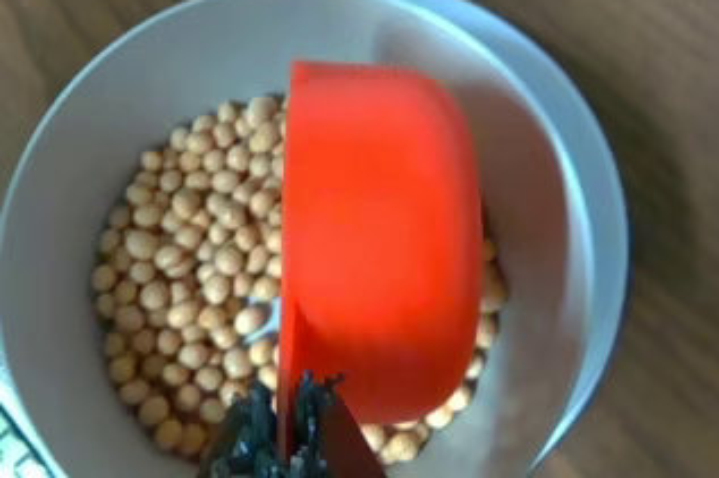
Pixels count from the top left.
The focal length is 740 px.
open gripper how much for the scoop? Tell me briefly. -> Roughly 2.9 cm.
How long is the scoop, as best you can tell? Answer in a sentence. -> I'd guess 5.5 cm.
